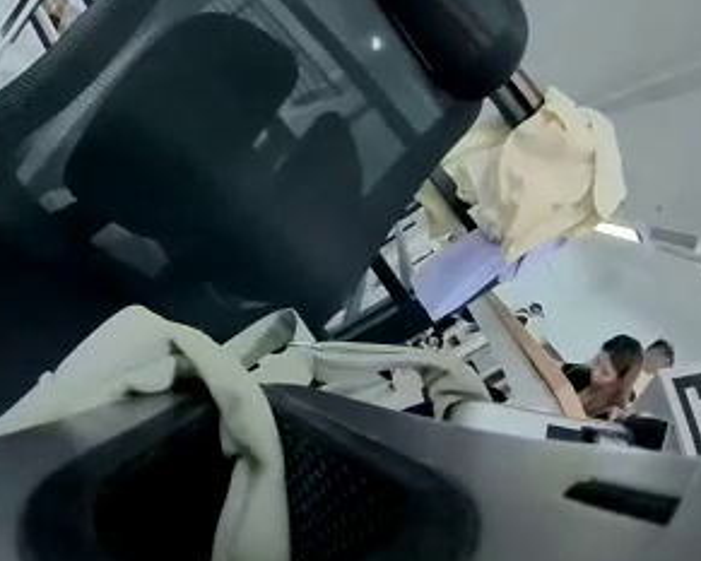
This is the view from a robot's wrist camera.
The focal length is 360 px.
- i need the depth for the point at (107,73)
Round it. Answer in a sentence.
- It's roughly 20 centimeters from the lens.
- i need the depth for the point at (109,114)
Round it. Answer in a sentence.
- It's roughly 21 centimeters from the lens.
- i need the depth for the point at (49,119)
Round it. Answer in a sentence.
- It's roughly 18 centimeters from the lens.
